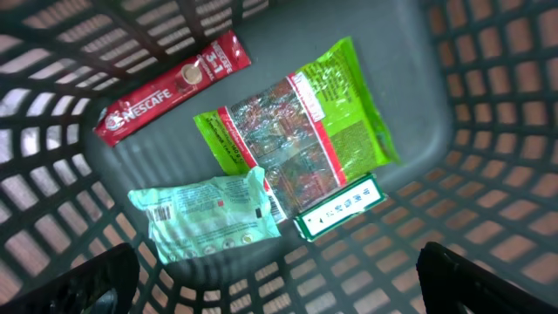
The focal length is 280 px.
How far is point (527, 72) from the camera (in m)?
0.23
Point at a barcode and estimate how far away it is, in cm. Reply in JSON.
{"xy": [159, 213], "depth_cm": 26.2}
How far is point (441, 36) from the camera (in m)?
0.28
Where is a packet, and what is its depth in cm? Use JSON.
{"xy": [221, 59], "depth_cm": 26.2}
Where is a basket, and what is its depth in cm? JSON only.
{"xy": [458, 56], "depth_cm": 28.1}
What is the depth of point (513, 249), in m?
0.20
